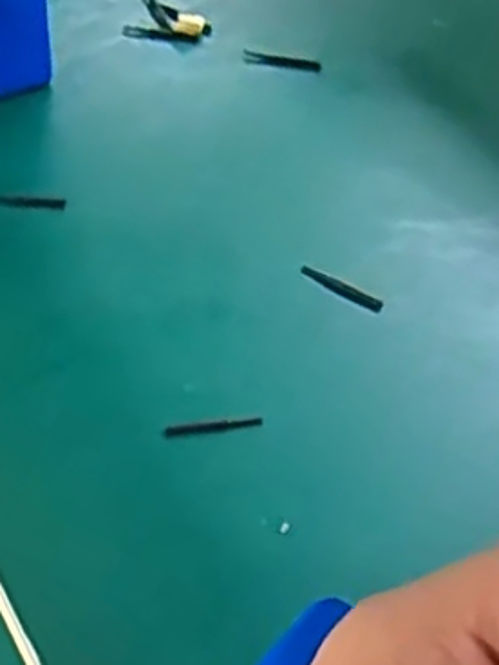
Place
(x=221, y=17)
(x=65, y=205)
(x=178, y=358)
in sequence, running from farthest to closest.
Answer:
1. (x=221, y=17)
2. (x=65, y=205)
3. (x=178, y=358)

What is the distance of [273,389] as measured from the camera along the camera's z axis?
54.6 cm

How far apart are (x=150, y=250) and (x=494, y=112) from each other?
0.239m

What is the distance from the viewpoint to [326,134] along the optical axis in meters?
0.681

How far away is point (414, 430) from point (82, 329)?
182 millimetres

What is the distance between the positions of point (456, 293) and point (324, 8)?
24.6 cm

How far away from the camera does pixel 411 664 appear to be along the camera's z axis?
186 millimetres

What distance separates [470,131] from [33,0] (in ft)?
0.898

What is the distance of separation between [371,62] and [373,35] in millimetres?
23

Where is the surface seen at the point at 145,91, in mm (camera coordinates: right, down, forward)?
(-67, -149, 692)

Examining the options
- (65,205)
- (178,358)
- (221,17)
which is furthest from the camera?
(221,17)

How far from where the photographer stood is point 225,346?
560 mm

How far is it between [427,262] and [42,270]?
215mm

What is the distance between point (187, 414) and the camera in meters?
0.532

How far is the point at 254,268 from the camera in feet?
1.960

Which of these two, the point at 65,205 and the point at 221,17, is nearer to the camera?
the point at 65,205

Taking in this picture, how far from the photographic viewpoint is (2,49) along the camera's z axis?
0.651 m

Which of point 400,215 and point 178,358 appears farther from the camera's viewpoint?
point 400,215

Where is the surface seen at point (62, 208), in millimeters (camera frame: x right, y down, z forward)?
(-110, -70, 621)

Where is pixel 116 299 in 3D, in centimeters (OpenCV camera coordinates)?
(-7.3, -1.7, 57.4)

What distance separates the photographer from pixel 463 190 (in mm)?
652

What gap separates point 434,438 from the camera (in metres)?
0.542
